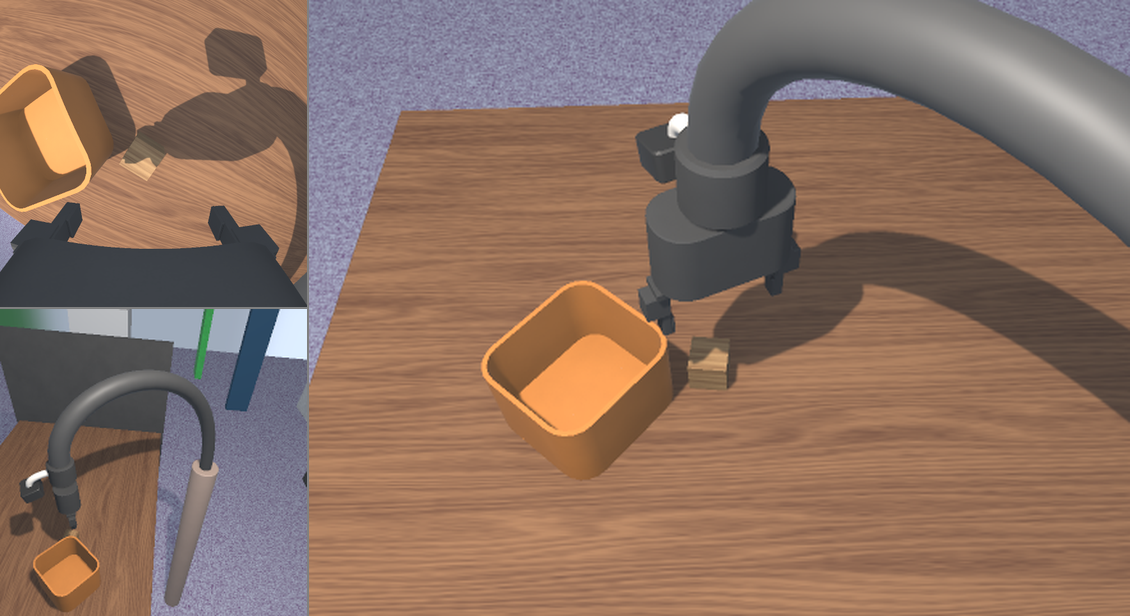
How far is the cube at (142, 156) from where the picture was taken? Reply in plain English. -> Estimated at 16.2 cm.
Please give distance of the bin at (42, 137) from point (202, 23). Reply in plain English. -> Approximately 22.3 cm.
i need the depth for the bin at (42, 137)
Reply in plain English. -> The depth is 18.6 cm.
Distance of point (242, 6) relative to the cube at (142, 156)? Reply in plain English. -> Straight line: 20.8 cm.
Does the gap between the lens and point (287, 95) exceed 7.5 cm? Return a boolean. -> True
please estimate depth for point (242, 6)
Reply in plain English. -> Estimated at 14.2 cm.
